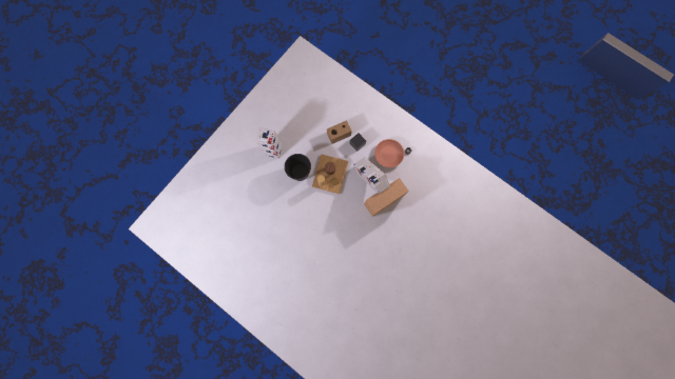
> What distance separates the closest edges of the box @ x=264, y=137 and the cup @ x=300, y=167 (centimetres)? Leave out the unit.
4.2
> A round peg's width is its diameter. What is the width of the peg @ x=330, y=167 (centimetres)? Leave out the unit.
3.4
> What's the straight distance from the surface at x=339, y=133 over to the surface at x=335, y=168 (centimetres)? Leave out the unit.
11.4
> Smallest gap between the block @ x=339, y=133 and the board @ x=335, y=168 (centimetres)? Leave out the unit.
4.3
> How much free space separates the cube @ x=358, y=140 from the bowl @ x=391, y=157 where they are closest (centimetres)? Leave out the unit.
3.5
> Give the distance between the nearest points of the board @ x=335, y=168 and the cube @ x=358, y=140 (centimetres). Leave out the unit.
4.4
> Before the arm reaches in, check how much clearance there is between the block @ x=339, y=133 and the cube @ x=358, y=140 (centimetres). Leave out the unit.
1.6
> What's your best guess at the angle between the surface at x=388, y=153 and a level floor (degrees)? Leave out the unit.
1
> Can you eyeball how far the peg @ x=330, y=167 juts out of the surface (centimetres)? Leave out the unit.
3.6
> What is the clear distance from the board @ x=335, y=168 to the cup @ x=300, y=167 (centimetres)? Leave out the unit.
2.0
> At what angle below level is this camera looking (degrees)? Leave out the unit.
79
